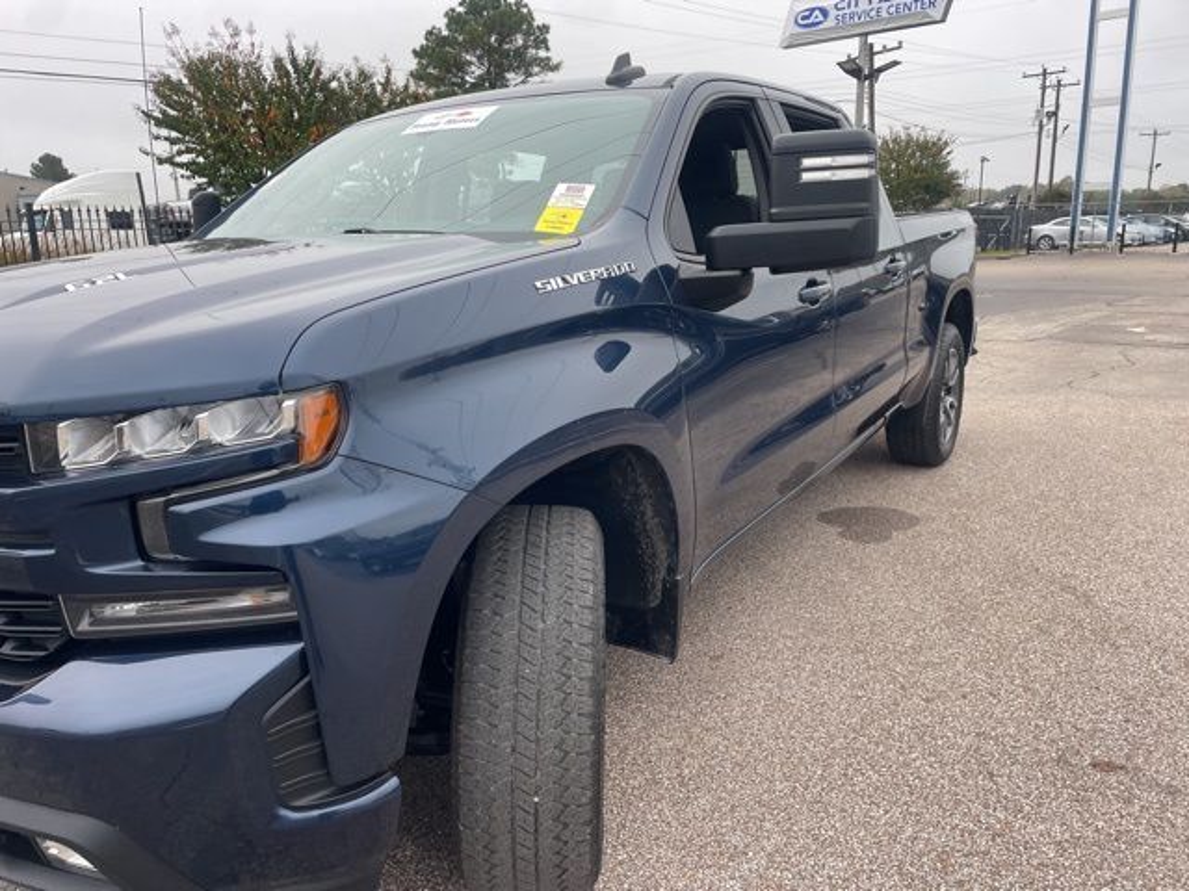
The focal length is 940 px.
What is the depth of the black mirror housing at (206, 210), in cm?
383.8
